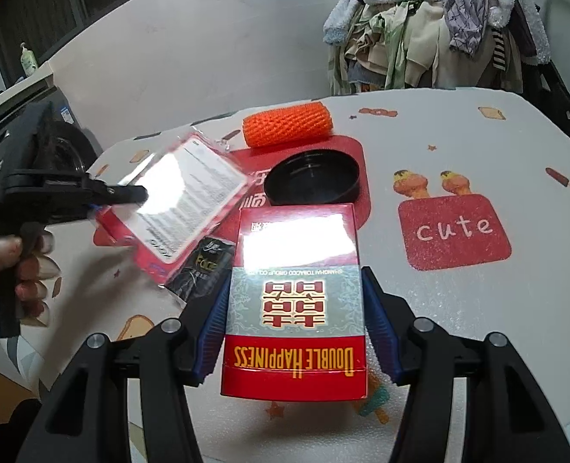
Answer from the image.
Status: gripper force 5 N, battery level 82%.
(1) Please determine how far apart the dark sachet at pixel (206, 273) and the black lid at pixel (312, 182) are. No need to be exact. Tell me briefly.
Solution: 14 cm
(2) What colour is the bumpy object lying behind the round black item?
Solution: The bumpy object is orange.
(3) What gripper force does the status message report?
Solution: 5 N
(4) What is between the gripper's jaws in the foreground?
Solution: A red and silver Double Happiness box
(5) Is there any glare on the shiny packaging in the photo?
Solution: Yes, bright light reflects off the shiny packaging.
